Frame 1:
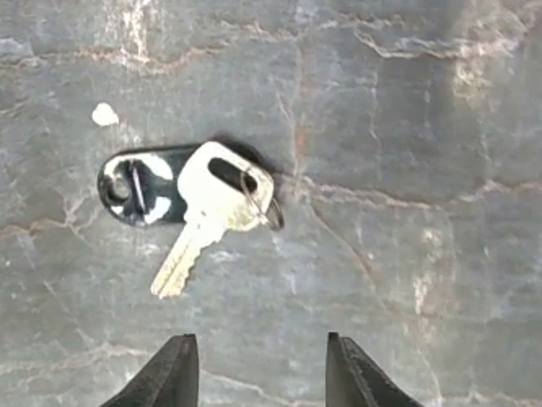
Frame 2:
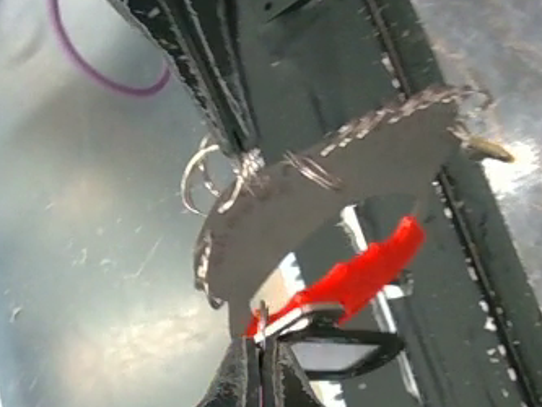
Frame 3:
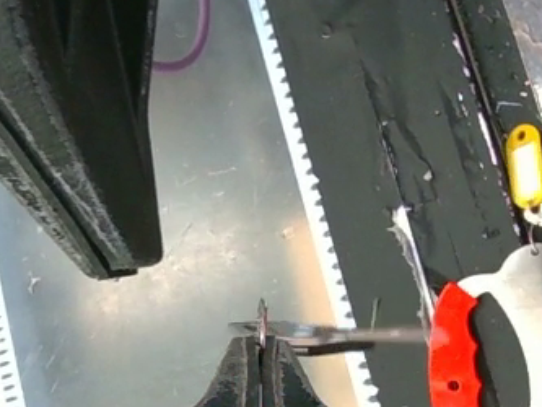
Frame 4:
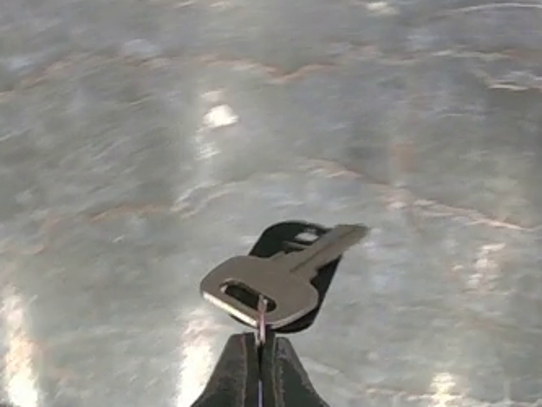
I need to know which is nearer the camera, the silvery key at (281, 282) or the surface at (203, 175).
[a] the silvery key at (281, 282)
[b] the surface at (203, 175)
a
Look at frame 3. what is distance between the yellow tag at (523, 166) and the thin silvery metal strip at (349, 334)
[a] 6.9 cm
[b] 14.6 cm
b
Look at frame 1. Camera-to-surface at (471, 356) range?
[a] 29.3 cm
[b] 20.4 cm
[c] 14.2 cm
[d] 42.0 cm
b
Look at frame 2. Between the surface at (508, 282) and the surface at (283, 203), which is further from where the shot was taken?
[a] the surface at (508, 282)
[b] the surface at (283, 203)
a
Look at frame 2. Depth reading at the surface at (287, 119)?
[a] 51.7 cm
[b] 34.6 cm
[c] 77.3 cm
a
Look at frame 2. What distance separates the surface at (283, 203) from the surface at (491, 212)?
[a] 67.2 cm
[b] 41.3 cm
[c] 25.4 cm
c
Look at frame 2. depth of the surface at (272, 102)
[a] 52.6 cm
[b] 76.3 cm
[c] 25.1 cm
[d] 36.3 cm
a
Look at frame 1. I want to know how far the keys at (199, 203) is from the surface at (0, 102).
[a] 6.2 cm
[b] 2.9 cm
a
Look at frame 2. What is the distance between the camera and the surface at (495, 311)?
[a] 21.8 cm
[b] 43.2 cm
b
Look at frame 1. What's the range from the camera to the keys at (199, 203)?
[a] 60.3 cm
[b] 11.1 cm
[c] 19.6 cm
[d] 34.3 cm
c
